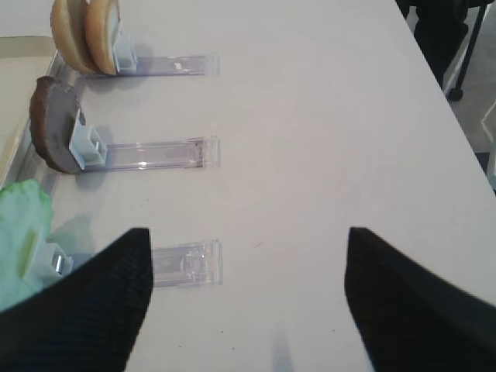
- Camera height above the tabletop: 0.312 meters.
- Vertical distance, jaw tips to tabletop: 0.199 meters.
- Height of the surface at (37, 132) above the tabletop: 0.079 meters.
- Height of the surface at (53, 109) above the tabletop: 0.078 meters.
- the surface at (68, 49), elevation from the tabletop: 0.063 meters.
